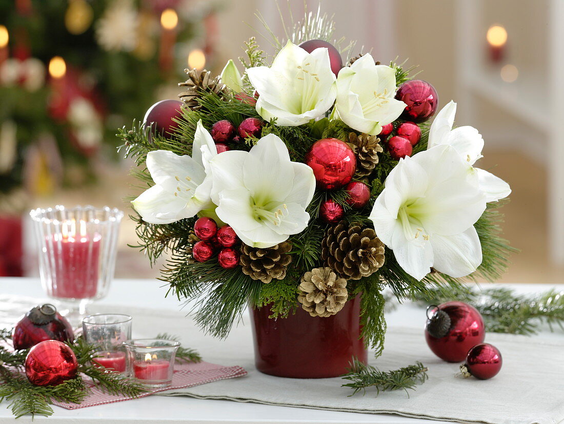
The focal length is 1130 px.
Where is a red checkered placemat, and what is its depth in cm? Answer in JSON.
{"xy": [178, 382], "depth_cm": 137.3}
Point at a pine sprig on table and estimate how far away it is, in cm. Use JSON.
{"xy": [384, 378], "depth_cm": 135.6}
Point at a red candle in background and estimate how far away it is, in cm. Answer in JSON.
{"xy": [74, 262], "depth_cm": 162.0}
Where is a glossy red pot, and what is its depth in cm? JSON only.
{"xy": [308, 342], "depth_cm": 139.4}
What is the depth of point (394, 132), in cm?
137.7
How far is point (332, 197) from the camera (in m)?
1.328
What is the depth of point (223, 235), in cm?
130.4
